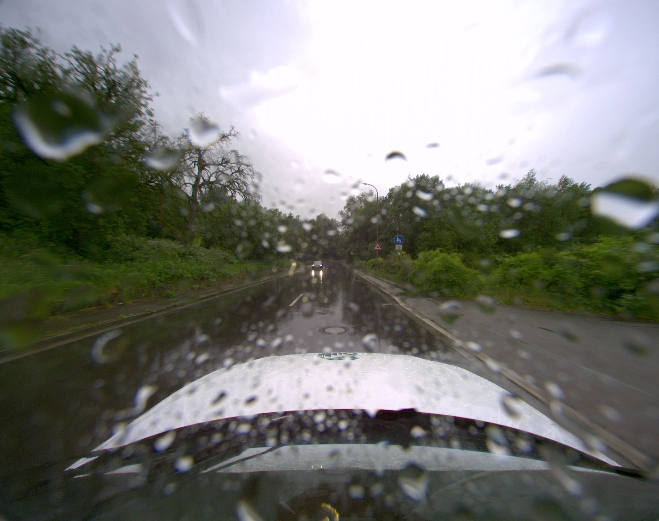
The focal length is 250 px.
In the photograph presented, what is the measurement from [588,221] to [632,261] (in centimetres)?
4501

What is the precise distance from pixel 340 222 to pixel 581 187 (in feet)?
153

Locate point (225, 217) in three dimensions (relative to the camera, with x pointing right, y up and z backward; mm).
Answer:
(-10725, 4025, -24363)

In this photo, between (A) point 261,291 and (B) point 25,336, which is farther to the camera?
(A) point 261,291

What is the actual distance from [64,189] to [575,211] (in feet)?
162

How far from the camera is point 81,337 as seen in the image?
5.10 meters

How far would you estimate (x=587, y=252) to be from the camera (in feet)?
26.5

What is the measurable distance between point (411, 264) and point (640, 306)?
25.1 ft

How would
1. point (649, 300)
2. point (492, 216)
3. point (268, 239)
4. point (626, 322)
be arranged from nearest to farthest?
point (626, 322) → point (649, 300) → point (268, 239) → point (492, 216)

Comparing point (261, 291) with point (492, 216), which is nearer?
point (261, 291)

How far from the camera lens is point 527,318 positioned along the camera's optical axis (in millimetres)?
5670

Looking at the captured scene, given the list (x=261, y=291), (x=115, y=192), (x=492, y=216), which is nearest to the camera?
(x=115, y=192)

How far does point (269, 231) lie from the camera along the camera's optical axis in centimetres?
2459

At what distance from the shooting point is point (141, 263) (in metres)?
10.3

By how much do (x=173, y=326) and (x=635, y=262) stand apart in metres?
16.4

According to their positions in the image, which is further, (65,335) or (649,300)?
(649,300)

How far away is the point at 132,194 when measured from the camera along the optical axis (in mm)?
9841

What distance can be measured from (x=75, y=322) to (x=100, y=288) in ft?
7.48

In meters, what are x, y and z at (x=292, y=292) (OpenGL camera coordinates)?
(-6.87, -5.45, -40.54)

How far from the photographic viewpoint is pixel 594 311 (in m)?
6.91

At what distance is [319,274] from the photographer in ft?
143

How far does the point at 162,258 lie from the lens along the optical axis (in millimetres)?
11347

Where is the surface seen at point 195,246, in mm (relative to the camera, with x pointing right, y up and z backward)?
(-10280, 936, -18297)
